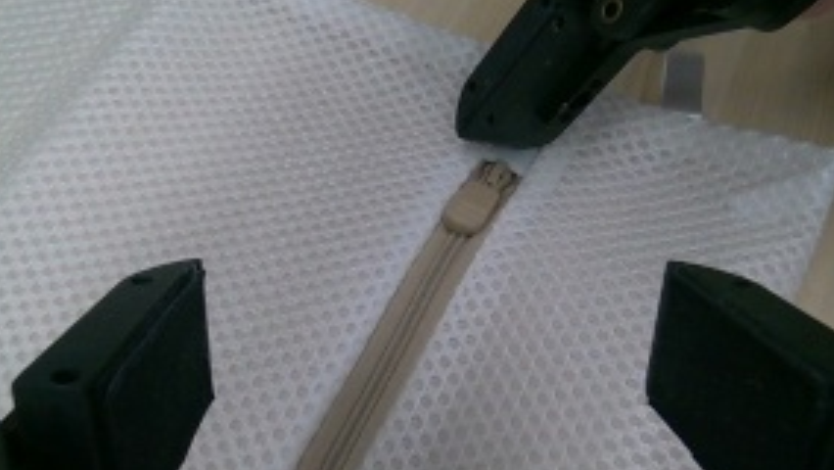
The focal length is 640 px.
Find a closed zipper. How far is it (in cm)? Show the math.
Pixel: (356, 418)
Edges: (335, 397), (382, 422)
Size in the image = sqrt((382 - 335)^2 + (422 - 397)^2) = 53 px
Physical size: about 1.2 cm
Distance from the camera = focal length * physical size / size in the image = 640 * 1.2 / 53 = 14.5 cm
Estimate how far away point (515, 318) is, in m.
0.157
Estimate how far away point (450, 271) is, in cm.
16.2
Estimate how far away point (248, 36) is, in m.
0.186
